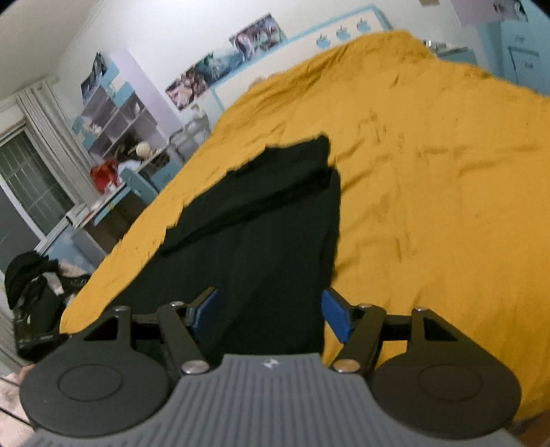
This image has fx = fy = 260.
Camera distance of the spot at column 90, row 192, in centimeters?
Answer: Approximately 260.4 centimeters
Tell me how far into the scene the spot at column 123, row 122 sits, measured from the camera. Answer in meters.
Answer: Approximately 2.371 meters
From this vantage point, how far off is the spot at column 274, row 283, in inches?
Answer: Approximately 11.0 inches
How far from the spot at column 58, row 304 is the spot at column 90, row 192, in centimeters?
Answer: Approximately 158.5 centimeters
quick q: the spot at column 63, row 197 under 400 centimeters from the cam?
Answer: Yes
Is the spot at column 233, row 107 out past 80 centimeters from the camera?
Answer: Yes
